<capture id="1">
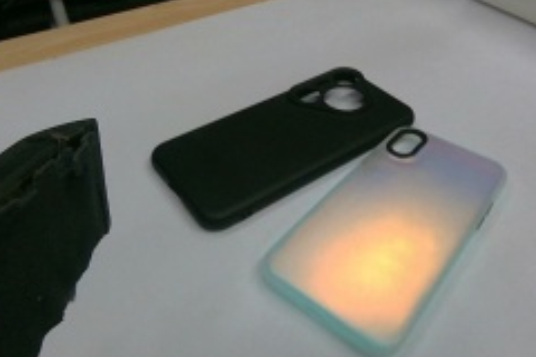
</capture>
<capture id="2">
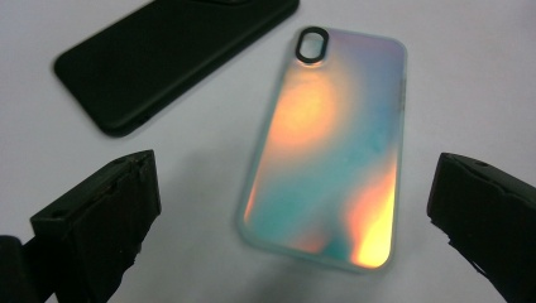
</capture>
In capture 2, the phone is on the left.
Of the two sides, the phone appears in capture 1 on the right.
